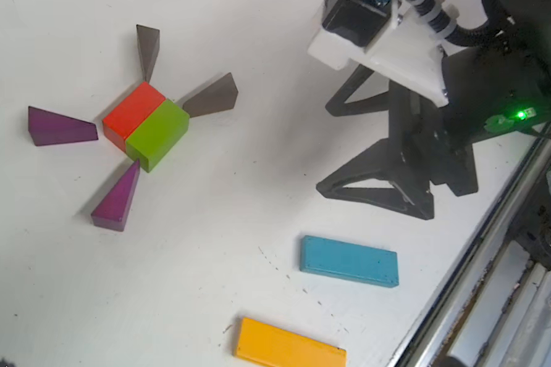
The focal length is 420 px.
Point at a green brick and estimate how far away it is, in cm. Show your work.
Pixel: (160, 131)
Edge pixels: (134, 159), (180, 109)
Apparent span = √((180 - 134)² + (159 - 109)²) = 68 px
True span ≈ 6.4 cm
Depth = focal length × true span / apparent span = 420 × 6.4 / 68 = 39.5 cm
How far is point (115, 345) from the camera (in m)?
0.333
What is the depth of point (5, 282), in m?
0.341
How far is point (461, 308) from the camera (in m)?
0.396
